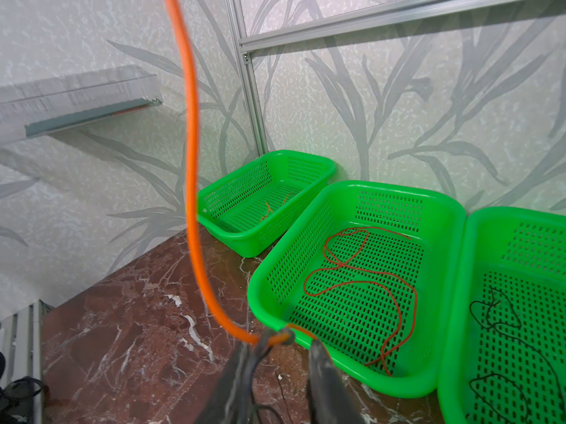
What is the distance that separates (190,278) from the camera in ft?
1.77

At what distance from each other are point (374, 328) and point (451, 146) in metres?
0.35

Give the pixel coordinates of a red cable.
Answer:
(359, 273)

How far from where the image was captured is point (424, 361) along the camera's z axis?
0.905ft

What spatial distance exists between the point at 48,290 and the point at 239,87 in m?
0.73

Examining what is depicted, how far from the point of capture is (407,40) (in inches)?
17.43

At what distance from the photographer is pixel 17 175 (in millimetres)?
481

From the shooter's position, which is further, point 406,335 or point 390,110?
point 390,110

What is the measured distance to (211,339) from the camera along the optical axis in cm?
41.6

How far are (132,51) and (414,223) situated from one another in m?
0.73

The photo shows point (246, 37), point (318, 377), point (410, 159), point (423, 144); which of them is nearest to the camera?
point (318, 377)

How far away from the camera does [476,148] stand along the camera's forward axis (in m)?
0.45

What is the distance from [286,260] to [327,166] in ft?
1.05

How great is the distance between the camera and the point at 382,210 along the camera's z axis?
54.2 centimetres

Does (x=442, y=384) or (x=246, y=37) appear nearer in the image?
(x=442, y=384)

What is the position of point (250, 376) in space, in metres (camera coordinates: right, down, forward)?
(-0.011, 0.054, 0.083)

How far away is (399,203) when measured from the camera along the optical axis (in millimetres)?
515

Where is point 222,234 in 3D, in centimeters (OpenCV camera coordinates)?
(-12.6, 4.4, 48.8)
